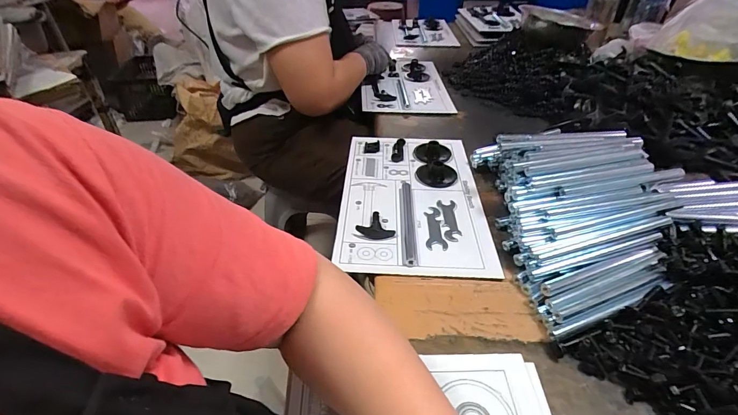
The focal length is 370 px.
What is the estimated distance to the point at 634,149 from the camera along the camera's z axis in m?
0.564

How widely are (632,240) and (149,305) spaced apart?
1.728ft

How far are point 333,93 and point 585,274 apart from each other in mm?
616

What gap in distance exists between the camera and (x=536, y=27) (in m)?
0.981

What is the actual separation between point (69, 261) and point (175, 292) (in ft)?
0.185

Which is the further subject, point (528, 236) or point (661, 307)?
point (528, 236)

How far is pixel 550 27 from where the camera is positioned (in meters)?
0.969

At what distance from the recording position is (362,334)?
26.8 cm

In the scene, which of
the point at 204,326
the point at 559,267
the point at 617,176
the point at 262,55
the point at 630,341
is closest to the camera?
the point at 204,326

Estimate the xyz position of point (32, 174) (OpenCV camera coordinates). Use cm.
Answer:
(-13.9, -1.4, 15.4)

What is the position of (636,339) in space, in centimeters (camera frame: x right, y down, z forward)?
(28.3, 13.9, 39.3)

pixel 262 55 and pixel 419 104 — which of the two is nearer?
pixel 262 55

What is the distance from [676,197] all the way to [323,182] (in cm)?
66.6

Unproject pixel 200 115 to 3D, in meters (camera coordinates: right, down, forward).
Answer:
(-0.779, -0.425, 1.717)

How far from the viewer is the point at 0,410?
0.134 meters

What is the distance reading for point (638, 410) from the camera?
360 millimetres

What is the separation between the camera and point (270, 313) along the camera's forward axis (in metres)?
0.257

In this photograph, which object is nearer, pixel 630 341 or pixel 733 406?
pixel 733 406

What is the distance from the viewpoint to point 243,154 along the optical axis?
99.7 centimetres

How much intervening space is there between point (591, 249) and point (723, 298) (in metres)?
0.134

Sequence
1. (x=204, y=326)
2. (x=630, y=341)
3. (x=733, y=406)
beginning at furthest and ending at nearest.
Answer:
(x=630, y=341)
(x=733, y=406)
(x=204, y=326)

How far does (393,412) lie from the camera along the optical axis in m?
0.251

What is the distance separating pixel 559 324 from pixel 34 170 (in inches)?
18.01
